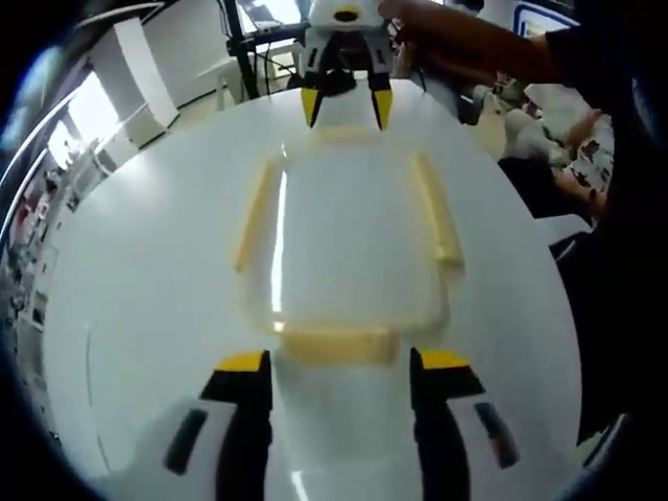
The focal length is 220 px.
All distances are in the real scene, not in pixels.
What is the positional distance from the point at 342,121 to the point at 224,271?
231mm

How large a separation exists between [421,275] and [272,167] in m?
0.18

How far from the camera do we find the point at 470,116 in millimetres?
802

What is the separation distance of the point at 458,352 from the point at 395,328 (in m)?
0.05

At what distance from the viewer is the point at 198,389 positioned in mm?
114

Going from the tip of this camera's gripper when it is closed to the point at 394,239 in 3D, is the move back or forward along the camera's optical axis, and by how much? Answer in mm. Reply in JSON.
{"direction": "forward", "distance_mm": 36}

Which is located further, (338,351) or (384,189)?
(384,189)

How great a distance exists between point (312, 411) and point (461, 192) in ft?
0.70

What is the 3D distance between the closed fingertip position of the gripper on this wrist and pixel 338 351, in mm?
13

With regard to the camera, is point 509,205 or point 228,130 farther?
point 228,130

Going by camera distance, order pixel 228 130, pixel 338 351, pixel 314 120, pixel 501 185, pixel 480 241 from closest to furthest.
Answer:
1. pixel 338 351
2. pixel 480 241
3. pixel 501 185
4. pixel 314 120
5. pixel 228 130

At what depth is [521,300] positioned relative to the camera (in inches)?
4.87

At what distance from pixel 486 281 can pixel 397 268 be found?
7.2cm

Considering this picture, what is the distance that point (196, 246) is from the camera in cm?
17.8

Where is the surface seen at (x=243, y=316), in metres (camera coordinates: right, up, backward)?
(-0.068, -0.048, -0.142)

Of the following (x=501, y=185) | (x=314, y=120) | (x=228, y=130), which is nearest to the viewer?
(x=501, y=185)

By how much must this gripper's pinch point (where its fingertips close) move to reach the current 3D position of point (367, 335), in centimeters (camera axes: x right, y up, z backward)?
(2.1, -0.3, -0.5)

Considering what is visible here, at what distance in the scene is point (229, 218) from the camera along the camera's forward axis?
7.45 inches

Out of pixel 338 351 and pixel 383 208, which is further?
pixel 383 208

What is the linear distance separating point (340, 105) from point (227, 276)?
0.29 meters

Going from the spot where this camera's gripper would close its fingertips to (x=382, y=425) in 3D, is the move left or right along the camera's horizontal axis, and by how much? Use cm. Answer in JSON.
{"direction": "right", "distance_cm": 2.9}

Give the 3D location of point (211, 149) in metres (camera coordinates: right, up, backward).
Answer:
(-0.192, 0.150, -0.266)

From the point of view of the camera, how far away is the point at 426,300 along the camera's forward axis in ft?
0.45

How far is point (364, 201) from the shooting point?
18.1 cm

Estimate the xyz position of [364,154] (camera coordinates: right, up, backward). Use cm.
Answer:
(2.8, 9.8, -21.3)

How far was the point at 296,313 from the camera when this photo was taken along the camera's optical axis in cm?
14.0

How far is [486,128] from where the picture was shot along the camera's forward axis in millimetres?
1444
